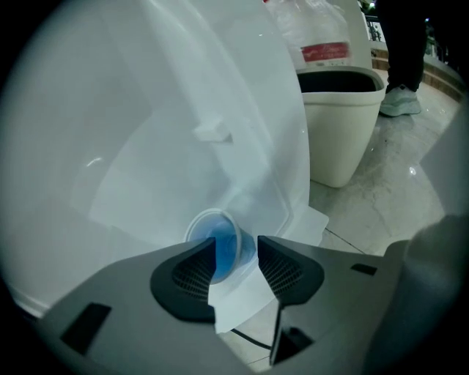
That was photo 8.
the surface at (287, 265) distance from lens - 0.057m.
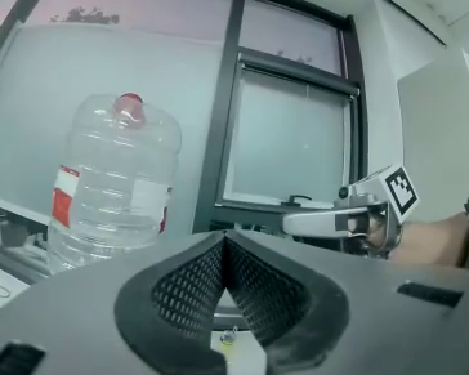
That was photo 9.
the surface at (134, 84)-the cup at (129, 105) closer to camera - The cup at (129, 105).
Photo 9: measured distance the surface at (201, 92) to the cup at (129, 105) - 0.693m.
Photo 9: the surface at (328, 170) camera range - 1.130m.
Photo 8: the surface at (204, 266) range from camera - 0.072m.
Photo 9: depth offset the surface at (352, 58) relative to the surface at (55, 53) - 0.377m.
